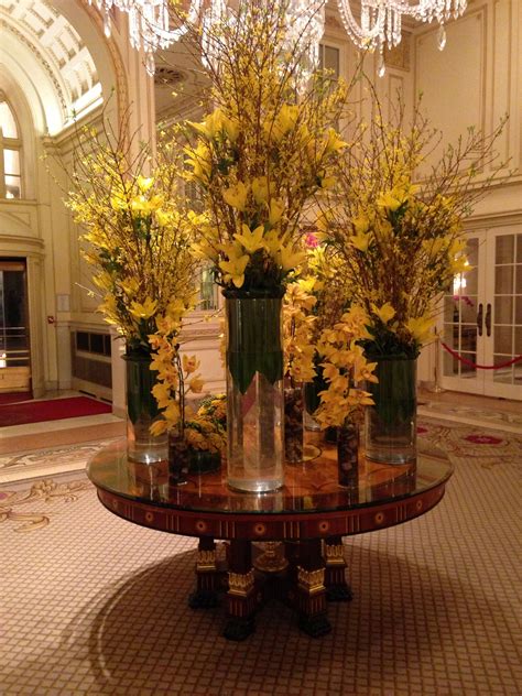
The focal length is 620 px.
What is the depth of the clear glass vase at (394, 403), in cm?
218.9
